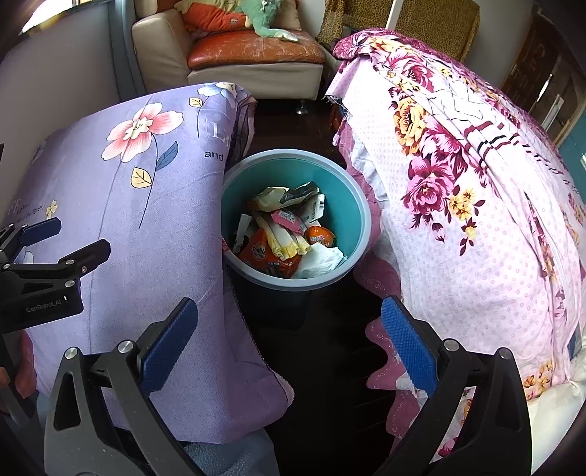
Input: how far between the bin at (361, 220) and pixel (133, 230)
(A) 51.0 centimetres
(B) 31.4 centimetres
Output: (B)
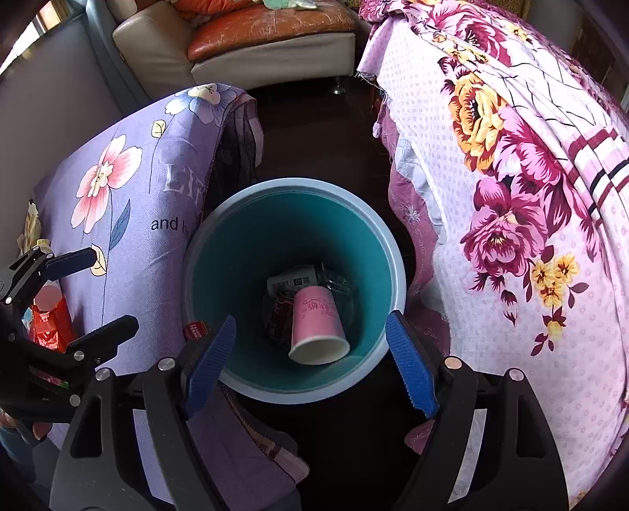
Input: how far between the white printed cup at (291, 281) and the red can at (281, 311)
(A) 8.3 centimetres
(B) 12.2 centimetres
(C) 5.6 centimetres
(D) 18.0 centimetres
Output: (C)
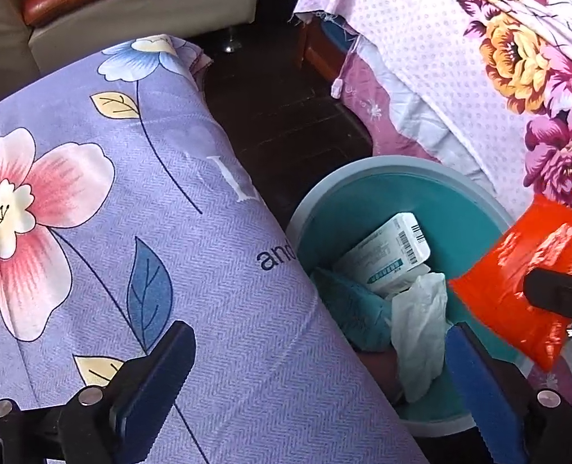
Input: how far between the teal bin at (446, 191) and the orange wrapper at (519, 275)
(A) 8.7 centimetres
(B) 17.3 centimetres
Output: (B)
